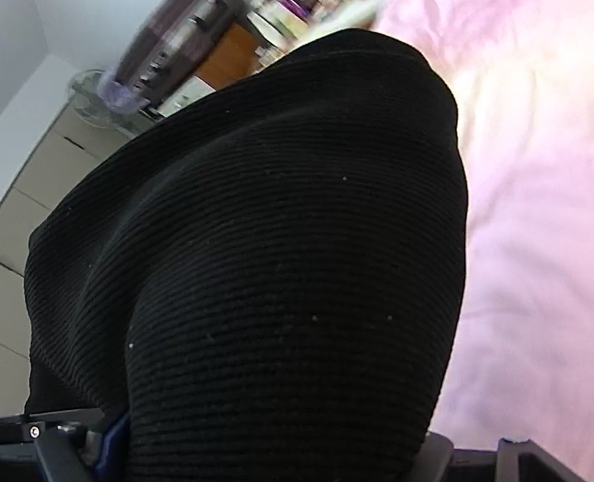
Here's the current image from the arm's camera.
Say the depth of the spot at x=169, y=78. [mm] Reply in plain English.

From the lens, the spot at x=169, y=78 is about 1492 mm away.

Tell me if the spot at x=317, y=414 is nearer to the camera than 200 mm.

Yes

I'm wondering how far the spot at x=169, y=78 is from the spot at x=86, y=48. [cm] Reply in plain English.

The segment joining the spot at x=86, y=48 and the spot at x=169, y=78 has a length of 105.7 cm.

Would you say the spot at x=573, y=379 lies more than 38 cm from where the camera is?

No

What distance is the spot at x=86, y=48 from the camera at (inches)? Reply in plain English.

From the viewpoint of this photo, the spot at x=86, y=48 is 83.7 in away.

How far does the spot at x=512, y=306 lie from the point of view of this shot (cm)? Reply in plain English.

Seen from the camera, the spot at x=512, y=306 lies at a depth of 30.7 cm.

